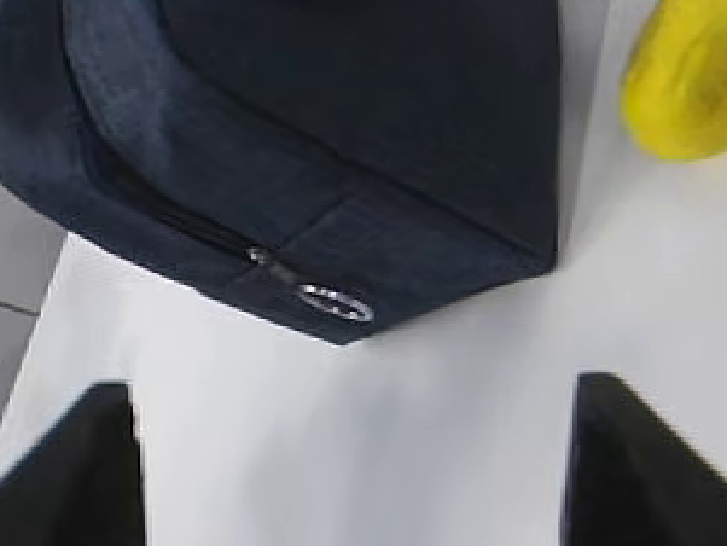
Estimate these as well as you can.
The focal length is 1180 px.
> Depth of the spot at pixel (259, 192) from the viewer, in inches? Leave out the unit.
15.1
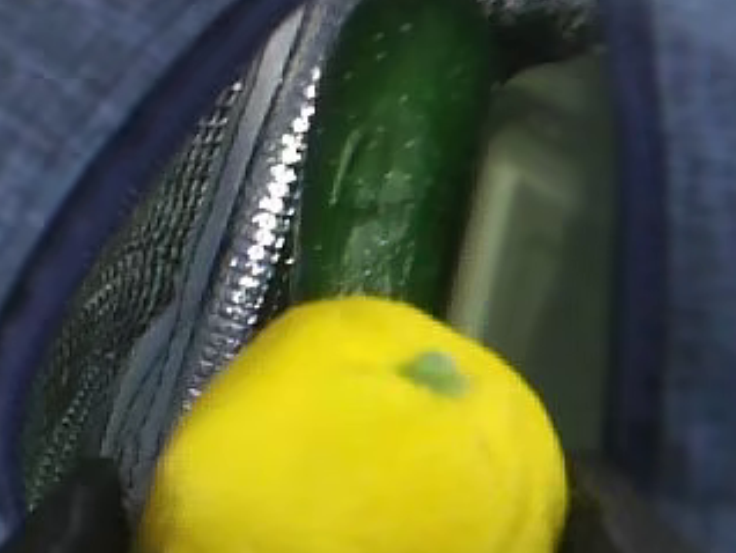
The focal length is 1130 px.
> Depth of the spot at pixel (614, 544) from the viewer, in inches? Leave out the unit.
3.8
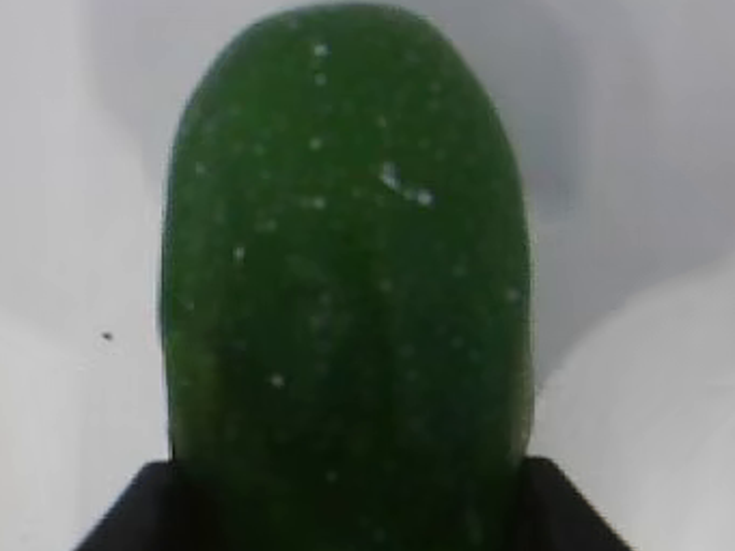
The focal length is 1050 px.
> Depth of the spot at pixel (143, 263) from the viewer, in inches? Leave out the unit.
5.9
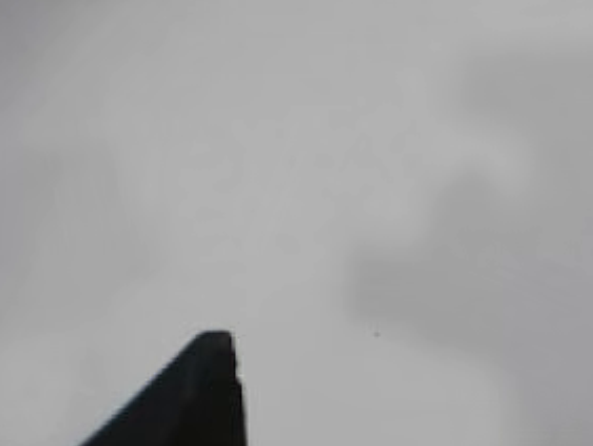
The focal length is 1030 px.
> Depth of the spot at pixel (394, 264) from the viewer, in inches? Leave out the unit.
16.6
